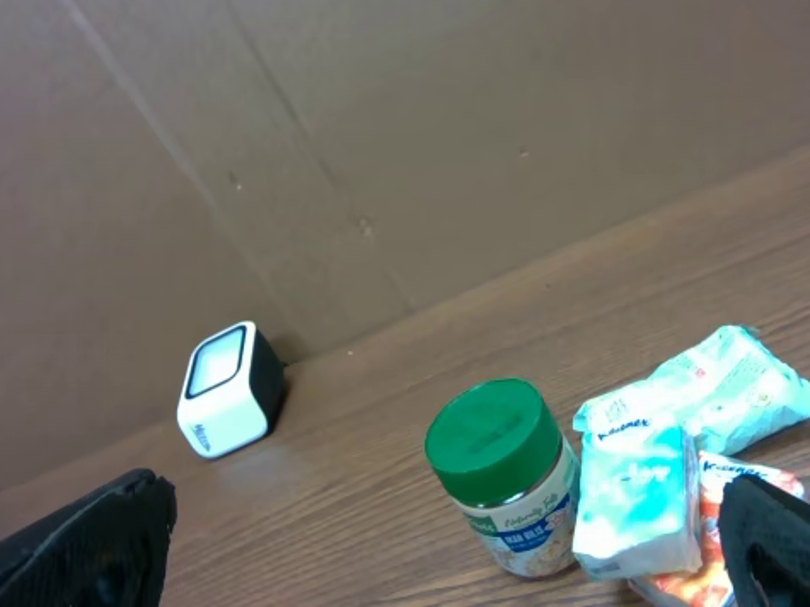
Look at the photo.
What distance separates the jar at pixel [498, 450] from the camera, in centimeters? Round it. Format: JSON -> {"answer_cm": 25}
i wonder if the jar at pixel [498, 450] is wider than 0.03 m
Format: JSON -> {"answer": true}
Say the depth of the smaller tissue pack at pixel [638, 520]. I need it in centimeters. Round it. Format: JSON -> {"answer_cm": 23}
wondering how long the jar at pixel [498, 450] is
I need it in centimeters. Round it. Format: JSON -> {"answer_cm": 10}
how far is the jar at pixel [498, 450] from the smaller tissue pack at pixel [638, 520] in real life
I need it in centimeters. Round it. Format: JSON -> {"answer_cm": 7}
